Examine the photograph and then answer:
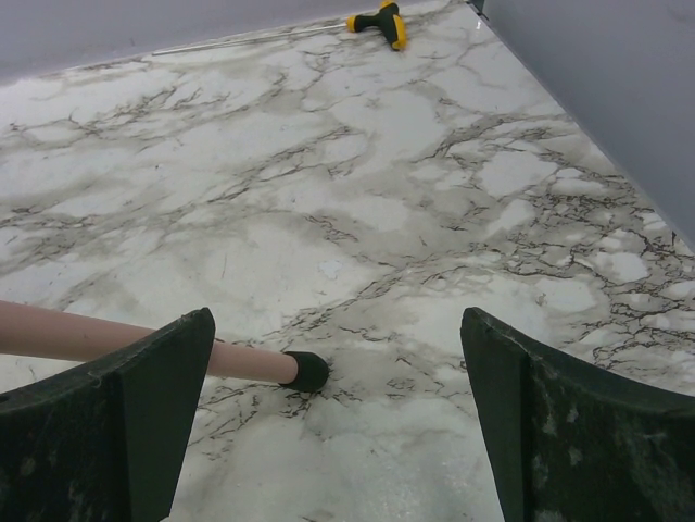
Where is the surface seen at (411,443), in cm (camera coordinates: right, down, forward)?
(2.9, 8.6, 20.3)

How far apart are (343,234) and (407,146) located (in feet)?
0.320

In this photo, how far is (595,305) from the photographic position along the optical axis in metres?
0.239

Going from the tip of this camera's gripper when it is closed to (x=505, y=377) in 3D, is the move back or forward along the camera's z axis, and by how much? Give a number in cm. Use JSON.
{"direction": "back", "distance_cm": 4.3}

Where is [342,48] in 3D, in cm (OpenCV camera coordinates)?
(-0.8, -21.2, 41.7)

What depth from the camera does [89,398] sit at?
0.266 feet

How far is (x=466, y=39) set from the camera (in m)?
0.413

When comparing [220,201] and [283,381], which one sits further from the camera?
[220,201]

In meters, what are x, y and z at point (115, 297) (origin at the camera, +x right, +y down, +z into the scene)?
(-0.146, 0.021, 0.263)

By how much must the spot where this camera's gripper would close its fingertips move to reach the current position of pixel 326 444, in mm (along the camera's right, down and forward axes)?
(-6, 68, 56)

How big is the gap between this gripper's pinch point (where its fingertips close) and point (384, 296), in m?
0.105

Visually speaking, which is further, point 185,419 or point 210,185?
point 210,185

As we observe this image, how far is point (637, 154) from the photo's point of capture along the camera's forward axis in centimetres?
31.2

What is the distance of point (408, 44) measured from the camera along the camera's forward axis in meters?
0.414

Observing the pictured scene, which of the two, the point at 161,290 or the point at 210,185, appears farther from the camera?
the point at 210,185

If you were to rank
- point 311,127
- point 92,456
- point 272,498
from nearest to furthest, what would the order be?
point 92,456
point 272,498
point 311,127

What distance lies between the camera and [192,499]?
7.68 inches

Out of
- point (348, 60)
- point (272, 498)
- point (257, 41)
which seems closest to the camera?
point (272, 498)

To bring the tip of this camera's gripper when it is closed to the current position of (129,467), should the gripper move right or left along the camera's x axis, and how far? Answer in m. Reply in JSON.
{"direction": "left", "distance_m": 0.044}

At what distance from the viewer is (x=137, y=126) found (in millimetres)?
365

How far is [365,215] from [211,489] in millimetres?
182

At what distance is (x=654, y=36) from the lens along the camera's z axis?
28.9 centimetres

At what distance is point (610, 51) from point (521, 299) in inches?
8.90

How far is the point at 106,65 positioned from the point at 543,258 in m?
0.451

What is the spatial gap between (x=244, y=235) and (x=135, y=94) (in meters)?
0.221

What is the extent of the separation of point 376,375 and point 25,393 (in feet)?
0.543

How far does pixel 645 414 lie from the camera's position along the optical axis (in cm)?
5.5
